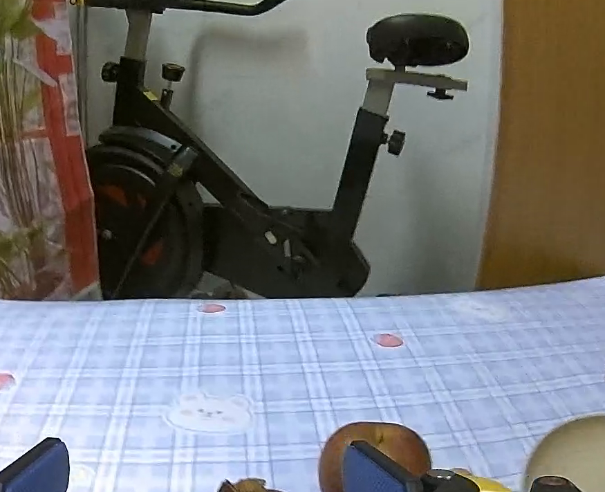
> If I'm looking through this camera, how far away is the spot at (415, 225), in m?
1.375 m.
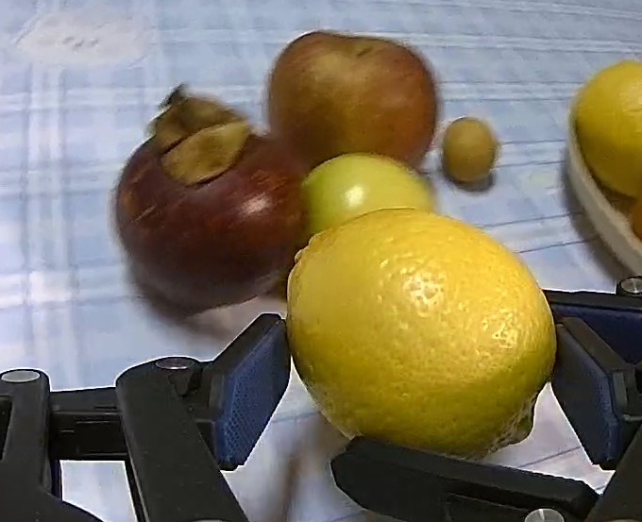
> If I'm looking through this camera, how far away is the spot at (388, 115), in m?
0.217 m.
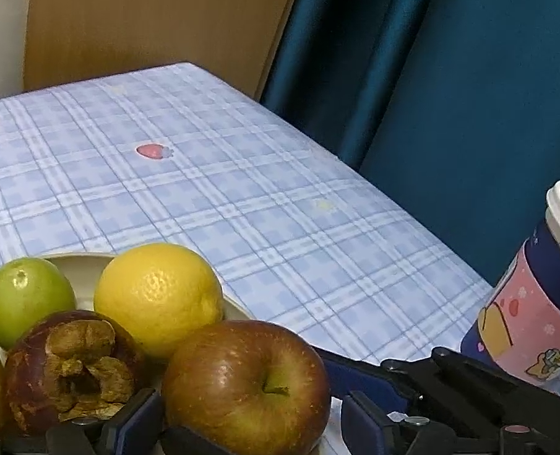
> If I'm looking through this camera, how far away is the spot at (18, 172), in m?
0.257 m.
